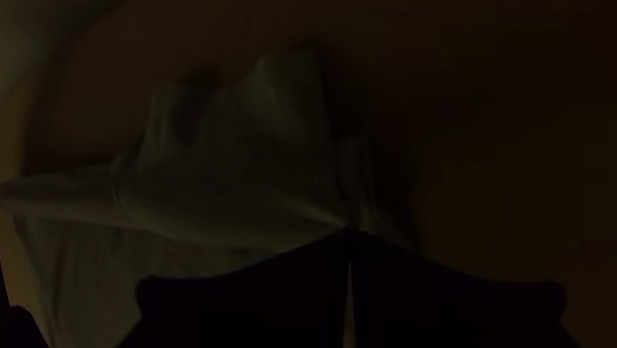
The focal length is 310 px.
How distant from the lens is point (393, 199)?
0.630ft

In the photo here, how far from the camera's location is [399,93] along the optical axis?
19.3 cm

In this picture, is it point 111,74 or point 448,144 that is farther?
point 111,74

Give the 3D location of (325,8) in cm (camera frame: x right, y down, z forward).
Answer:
(1.0, -12.7, 21.1)

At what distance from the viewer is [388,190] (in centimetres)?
19.3

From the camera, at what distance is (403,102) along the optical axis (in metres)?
0.193

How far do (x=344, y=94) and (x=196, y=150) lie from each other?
106mm

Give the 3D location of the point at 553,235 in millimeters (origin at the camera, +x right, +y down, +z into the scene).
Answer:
(167, 46, 159)

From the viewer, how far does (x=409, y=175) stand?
0.623 feet

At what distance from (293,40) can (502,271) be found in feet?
0.741

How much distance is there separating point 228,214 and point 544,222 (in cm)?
20.6

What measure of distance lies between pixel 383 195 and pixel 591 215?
162 mm

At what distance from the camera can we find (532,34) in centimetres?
16.5

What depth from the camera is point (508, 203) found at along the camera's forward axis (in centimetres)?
17.0

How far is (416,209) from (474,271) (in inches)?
2.35

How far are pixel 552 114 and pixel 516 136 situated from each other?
37 mm

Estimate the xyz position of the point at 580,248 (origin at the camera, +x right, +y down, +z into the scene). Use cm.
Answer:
(19.3, 5.9, 15.1)

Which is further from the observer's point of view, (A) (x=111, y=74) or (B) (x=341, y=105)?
(A) (x=111, y=74)

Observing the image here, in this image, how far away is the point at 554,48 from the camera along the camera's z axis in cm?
16.0

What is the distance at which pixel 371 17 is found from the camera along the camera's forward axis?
20.1 cm

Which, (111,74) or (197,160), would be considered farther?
(111,74)
